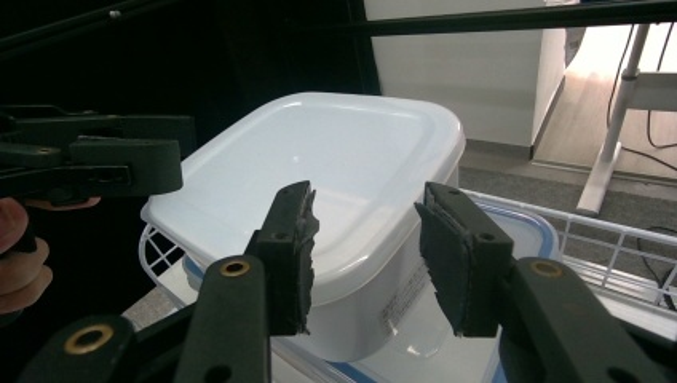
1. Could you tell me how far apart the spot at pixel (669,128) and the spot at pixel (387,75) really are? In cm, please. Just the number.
126.2
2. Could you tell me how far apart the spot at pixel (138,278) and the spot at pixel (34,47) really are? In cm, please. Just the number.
74.3
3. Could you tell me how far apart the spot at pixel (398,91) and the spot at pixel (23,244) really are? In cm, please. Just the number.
166.1
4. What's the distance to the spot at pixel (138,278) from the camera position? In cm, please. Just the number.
118.0
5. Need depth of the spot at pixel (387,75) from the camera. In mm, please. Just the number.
1661
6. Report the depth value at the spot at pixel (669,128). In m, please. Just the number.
1.517
